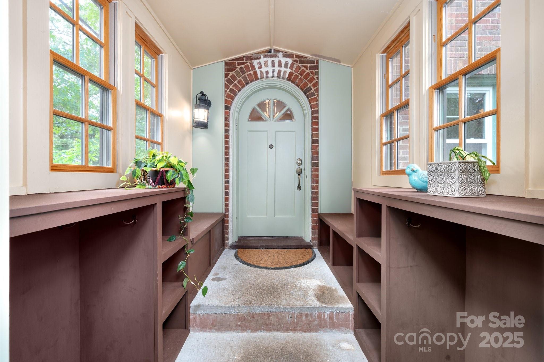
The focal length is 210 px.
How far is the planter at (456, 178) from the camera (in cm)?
98.3
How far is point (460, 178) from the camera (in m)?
0.910
